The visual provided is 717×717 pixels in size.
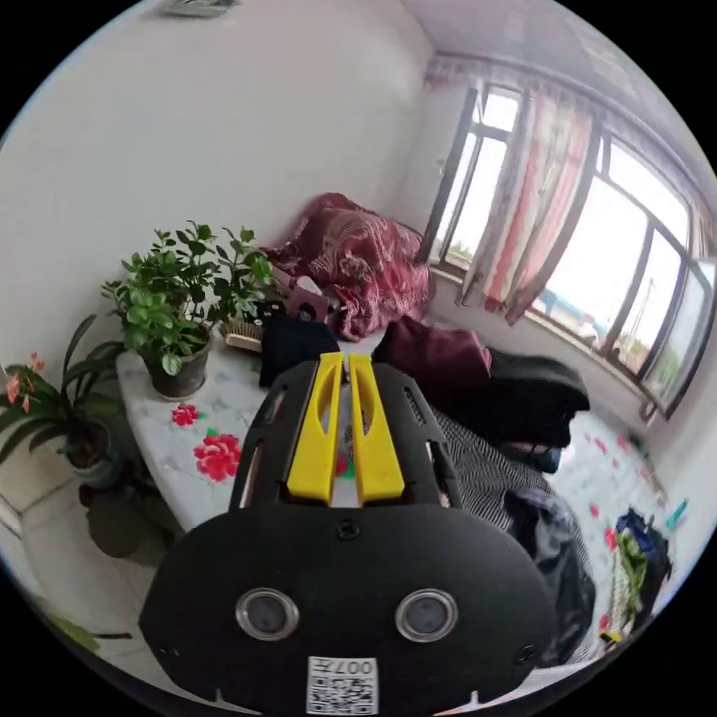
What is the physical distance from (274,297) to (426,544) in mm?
1159

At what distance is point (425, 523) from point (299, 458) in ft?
0.143

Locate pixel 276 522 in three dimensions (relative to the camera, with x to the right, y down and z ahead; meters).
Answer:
(-0.021, 0.041, 0.047)

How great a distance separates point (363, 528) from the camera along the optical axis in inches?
1.84

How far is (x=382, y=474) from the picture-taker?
0.067 metres

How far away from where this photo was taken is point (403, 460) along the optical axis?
2.78 inches

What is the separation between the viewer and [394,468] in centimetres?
6.8

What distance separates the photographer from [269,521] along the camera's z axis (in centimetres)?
4.6

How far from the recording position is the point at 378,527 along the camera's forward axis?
0.047 metres

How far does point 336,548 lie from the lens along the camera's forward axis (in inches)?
1.66

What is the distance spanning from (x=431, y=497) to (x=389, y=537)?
20 mm

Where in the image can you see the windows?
[599, 284]

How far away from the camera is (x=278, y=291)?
106.1 centimetres

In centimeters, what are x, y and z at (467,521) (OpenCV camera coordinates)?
(2.9, 4.3, 4.7)

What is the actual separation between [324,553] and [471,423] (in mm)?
699
